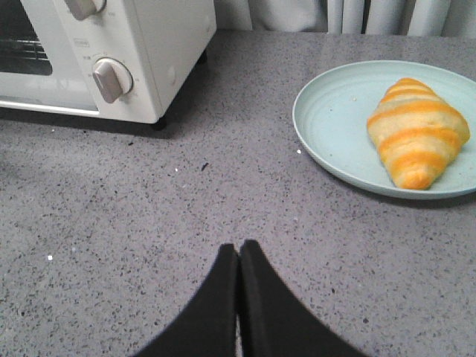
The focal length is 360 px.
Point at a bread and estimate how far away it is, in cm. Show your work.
Pixel: (415, 131)
Edge pixels: (377, 106), (447, 165)
Size in the image = √((447 − 377)² + (165 − 106)²) = 92 px
True size ≈ 7.9 cm
Depth = focal length × true size ÷ size in the image = 360 × 7.9 ÷ 92 = 30.9 cm
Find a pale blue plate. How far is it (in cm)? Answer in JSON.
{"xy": [335, 119], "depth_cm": 38.6}
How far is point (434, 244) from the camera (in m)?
0.279
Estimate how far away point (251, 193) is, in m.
0.327
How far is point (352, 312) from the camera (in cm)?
24.7
